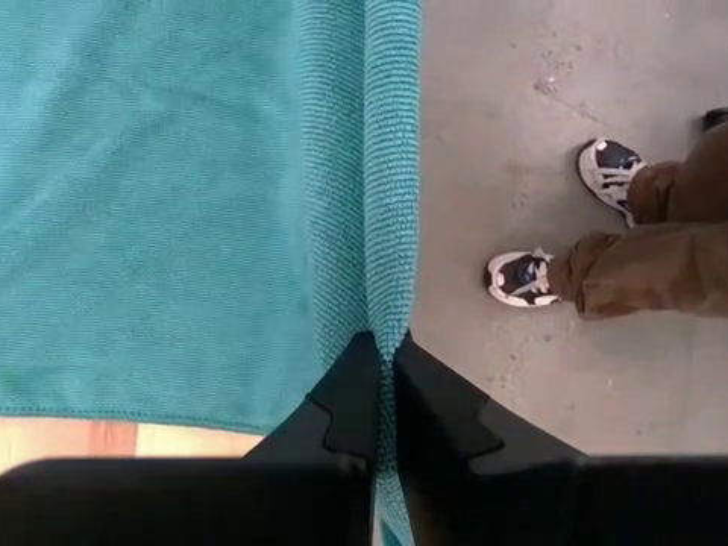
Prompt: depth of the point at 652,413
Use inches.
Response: about 46.0 inches

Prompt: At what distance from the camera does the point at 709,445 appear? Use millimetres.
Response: about 1195 millimetres

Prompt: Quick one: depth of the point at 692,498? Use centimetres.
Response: about 3.7 centimetres

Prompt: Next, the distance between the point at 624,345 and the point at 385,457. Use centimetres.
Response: about 121.3 centimetres

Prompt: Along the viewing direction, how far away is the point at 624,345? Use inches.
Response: about 45.1 inches

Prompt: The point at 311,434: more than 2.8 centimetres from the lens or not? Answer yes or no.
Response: yes

